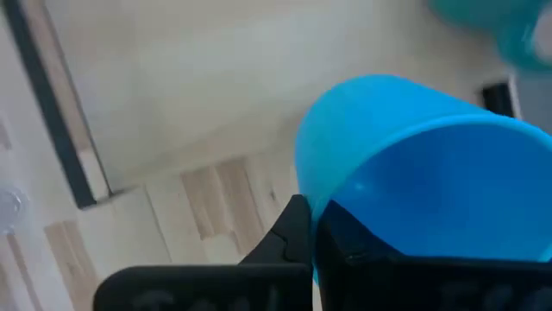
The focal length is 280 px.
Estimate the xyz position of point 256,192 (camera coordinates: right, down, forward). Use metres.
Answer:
(-0.025, 0.044, 0.354)

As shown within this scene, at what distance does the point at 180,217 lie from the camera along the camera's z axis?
0.349m

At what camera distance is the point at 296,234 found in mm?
72

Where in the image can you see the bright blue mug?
[405,164]

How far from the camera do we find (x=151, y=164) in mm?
197

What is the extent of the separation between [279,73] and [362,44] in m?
0.064

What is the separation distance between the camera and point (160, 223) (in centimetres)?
34.8

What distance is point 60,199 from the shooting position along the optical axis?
0.336m

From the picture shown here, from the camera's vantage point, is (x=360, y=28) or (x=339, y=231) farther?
(x=360, y=28)

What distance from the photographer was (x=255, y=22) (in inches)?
7.66

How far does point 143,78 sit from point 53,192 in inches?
9.78

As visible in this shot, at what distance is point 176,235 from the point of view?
35.1 cm

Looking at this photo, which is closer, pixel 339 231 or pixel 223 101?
pixel 339 231

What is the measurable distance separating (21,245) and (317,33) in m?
0.415

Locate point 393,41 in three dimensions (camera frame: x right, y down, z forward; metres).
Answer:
(0.085, -0.085, 0.203)

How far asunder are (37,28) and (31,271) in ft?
1.055

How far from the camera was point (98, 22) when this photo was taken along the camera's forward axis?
187mm

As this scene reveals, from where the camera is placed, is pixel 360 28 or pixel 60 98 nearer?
pixel 60 98
